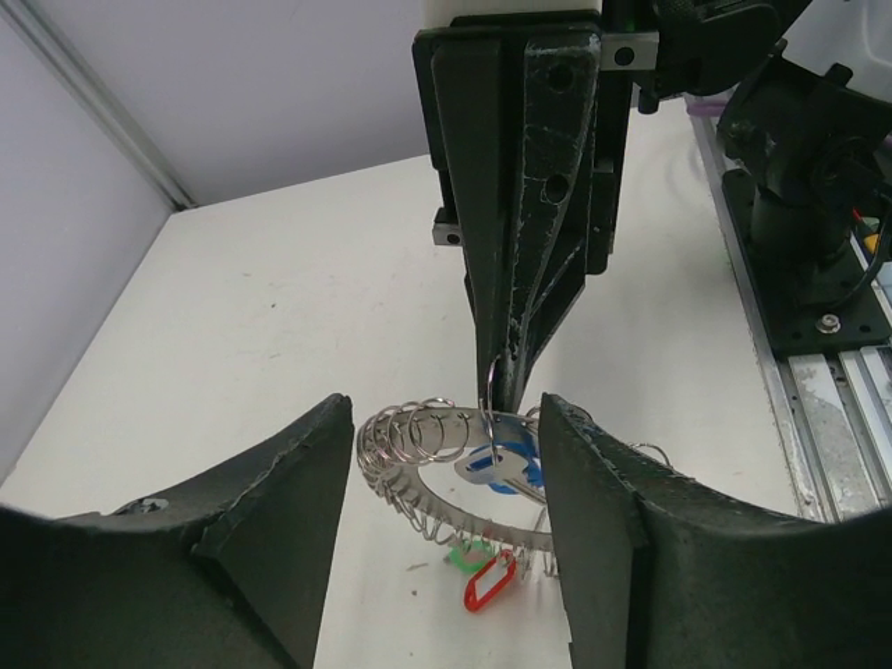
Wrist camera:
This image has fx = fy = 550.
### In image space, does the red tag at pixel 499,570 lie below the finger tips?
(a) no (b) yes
(b) yes

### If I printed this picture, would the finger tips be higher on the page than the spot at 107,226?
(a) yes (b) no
(b) no

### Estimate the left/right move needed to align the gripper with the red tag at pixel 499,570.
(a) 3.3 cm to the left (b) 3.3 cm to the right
(b) 3.3 cm to the right

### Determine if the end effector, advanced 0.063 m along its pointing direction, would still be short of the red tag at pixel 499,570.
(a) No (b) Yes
(a) No

